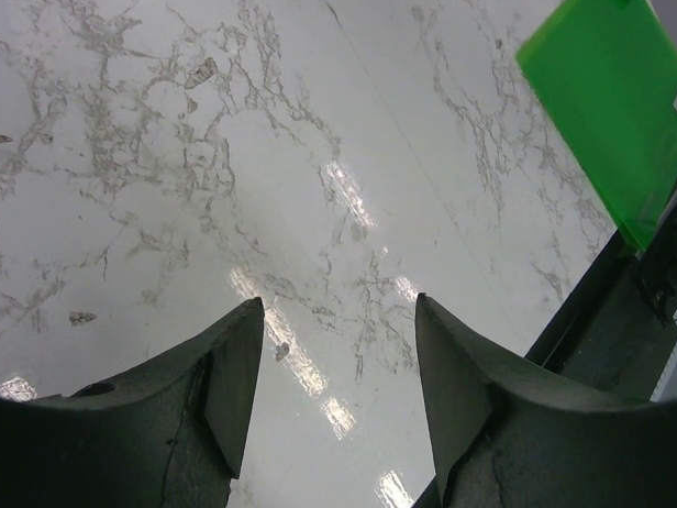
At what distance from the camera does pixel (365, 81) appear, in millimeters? Approximately 308 mm
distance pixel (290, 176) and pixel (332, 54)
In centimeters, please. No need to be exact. Approximately 10 cm
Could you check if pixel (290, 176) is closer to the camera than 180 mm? No
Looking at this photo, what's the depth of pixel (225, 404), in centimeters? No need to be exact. Approximately 10 cm
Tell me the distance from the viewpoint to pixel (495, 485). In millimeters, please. Approximately 72 mm
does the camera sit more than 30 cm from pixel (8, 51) No
